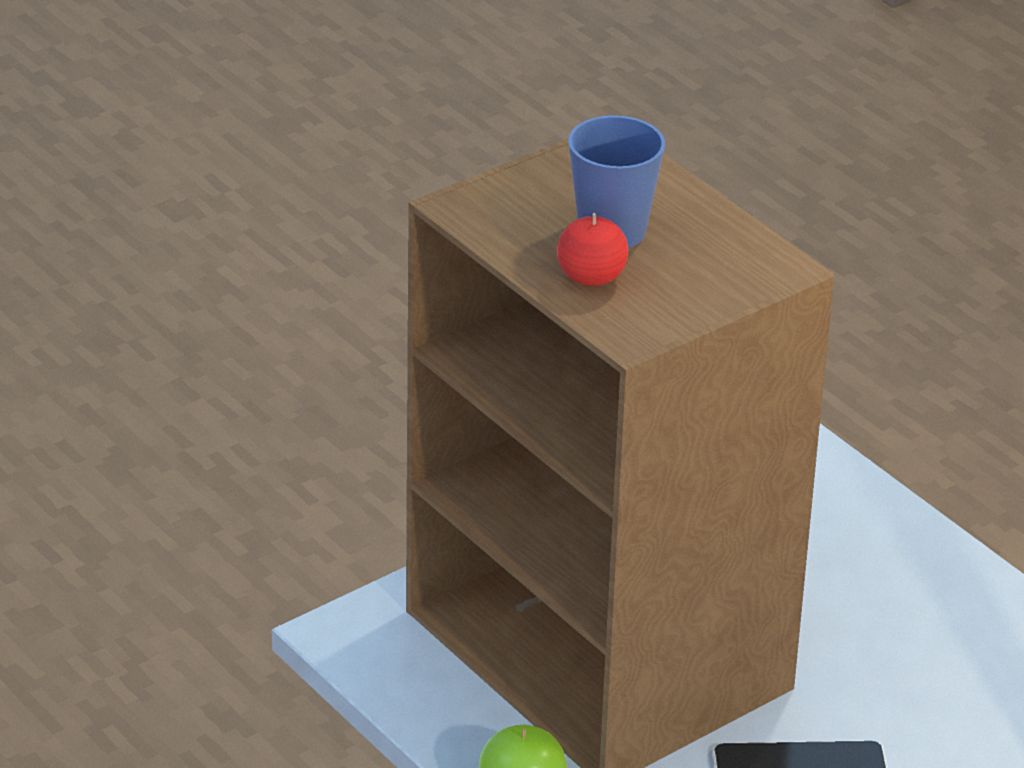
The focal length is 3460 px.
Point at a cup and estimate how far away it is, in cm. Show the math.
Location: (616, 171)
Opposite edges: (572, 169), (654, 187)
Apparent span = sqrt((654 - 572)**2 + (187 - 169)**2) = 84 px
True span ~ 7.2 cm
Distance from the camera = focal length * true span / apparent span = 3460 * 7.2 / 84 = 296.6 cm
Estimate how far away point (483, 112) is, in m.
5.28
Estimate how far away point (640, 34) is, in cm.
547.4
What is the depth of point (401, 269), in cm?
494.2
